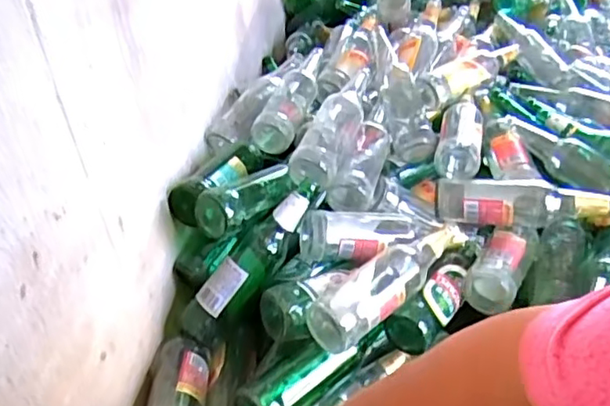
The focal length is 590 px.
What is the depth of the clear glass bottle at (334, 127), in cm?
94.4
